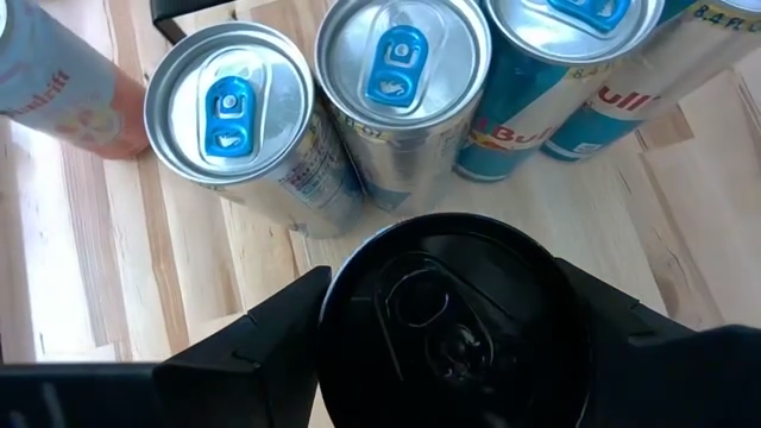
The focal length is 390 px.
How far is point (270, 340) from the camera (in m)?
0.063
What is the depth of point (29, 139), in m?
0.314
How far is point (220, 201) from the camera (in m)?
0.295
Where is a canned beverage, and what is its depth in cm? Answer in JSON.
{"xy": [69, 95], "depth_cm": 22.7}
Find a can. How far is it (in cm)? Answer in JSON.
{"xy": [402, 51], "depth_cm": 11.2}
